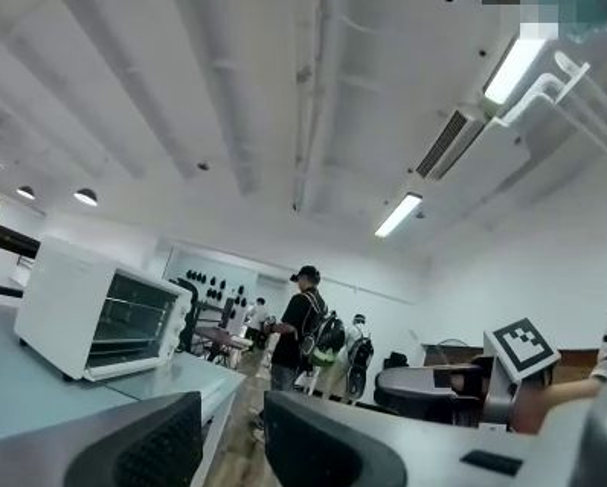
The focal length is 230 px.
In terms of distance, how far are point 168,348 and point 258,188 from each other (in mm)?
4425

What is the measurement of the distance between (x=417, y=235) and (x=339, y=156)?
88.04 inches

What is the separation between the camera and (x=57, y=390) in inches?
7.88

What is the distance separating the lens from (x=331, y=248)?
4.784 meters

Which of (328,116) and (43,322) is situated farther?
(328,116)

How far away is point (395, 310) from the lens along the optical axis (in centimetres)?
449.1

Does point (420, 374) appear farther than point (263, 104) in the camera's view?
No

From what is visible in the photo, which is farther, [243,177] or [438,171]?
[243,177]

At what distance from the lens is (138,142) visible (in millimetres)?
3597

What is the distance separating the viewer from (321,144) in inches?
124.45

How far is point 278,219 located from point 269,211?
25.8cm

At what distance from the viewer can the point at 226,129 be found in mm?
3312

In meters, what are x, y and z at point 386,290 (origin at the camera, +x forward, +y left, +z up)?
(4.599, -1.662, -0.891)

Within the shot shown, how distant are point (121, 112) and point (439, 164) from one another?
14.764 ft

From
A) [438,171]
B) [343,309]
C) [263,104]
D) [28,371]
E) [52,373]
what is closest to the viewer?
[28,371]

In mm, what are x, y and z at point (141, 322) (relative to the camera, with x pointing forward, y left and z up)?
(586, 511, -248)

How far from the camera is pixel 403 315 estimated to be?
4471mm

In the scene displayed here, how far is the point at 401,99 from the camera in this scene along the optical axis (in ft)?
7.941

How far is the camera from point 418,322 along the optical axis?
4.411 m

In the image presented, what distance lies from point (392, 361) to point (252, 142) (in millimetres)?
4497

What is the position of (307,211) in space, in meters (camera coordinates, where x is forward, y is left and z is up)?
(4.966, -0.088, 0.670)

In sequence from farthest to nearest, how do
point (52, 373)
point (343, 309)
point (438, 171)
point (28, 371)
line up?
point (343, 309), point (438, 171), point (52, 373), point (28, 371)

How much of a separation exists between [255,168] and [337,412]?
14.594 ft
